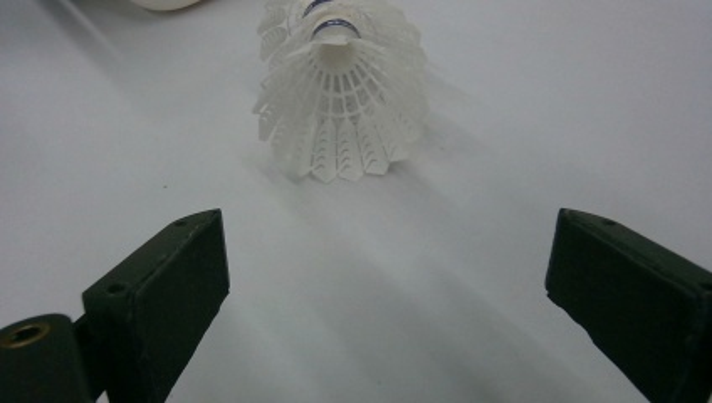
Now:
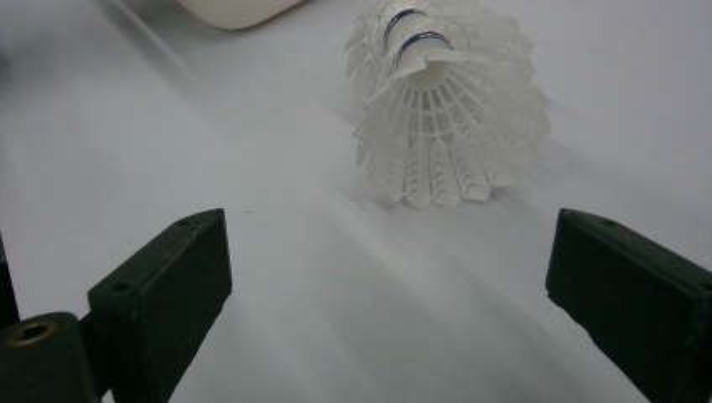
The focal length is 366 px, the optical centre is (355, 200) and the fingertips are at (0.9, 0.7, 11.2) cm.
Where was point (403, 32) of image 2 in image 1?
[317, 19]
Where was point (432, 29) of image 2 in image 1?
[341, 17]
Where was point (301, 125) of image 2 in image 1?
[221, 105]
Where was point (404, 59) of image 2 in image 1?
[313, 44]
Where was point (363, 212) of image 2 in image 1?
[274, 186]
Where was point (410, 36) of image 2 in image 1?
[321, 22]
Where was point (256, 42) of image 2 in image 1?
[185, 25]
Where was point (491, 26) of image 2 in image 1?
[386, 14]
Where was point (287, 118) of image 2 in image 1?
[208, 99]
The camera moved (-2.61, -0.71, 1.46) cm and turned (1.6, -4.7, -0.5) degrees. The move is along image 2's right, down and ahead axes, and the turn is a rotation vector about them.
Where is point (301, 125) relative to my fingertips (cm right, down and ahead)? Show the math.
Same point in image 1: (221, 105)
Lens distortion: small
With the camera's turn undone = (221, 105) rotated by (-1.6, 4.7, 0.5) degrees = (256, 117)
Parallax in x = 256 - 301 = -45 px
Pixels from centre = 256 - 355 = -99 px
Depth = (focal length * move right - pixels from centre * move ahead) / parallax = (366 * (-2.61) - (-99) * 1.46) / (-45) = (-955.26 - (-144.54)) / (-45) = -810.72 / (-45) = 18.0 cm
Right of the camera = (x - centre x) * depth / focal length = (301 - 355) * 18.0 / 366 = -2.7 cm
Down from the camera = (y - centre y) * depth / focal length = (125 - 200) * 18.0 / 366 = -3.7 cm
Offset = (right, down, depth) - fingertips = (-2.7, -3.7, 18.0) - (0.9, 0.7, 11.2) = (-3.6, -4.4, 6.8) cm
Between the fingers? no
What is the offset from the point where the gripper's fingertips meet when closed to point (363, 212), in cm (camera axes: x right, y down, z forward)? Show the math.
Same point in image 1: (274, 186)
Lens distortion: small
With the camera's turn undone = (274, 186) rotated by (-1.6, 4.7, 0.5) degrees = (305, 196)
Parallax in x = 305 - 363 = -58 px
Pixels from centre = 305 - 355 = -50 px
Depth = (focal length * move right - pixels from centre * move ahead) / parallax = (366 * (-2.61) - (-50) * 1.46) / (-58) = (-955.26 - (-73)) / (-58) = -882.26 / (-58) = 15.2 cm
Right of the camera = (x - centre x) * depth / focal length = (363 - 355) * 15.2 / 366 = 0.3 cm
Down from the camera = (y - centre y) * depth / focal length = (212 - 200) * 15.2 / 366 = 0.5 cm
Offset = (right, down, depth) - fingertips = (0.3, 0.5, 15.2) - (0.9, 0.7, 11.2) = (-0.6, -0.2, 4.0) cm
Between the fingers? no
